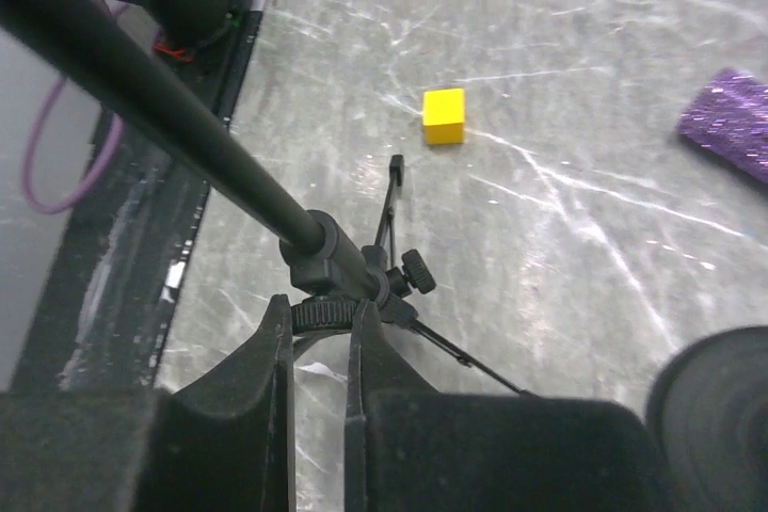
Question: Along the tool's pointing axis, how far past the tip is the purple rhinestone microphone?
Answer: Roughly 12.8 centimeters ahead of the tips.

